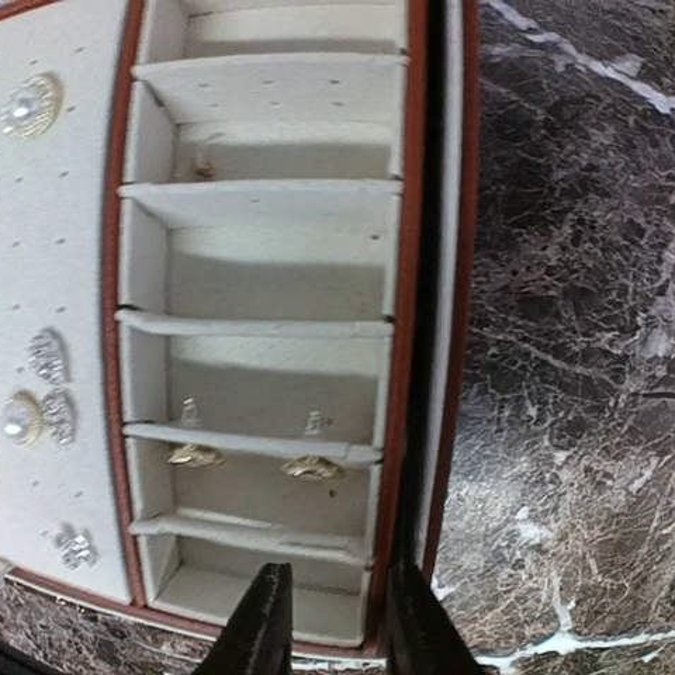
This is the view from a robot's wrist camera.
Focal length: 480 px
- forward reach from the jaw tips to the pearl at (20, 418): 1.5 cm
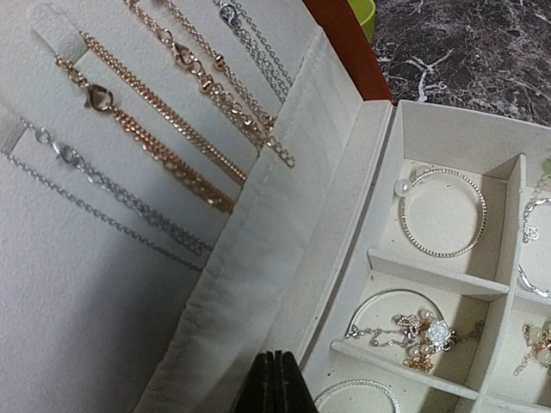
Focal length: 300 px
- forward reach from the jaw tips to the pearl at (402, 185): 10.7 cm
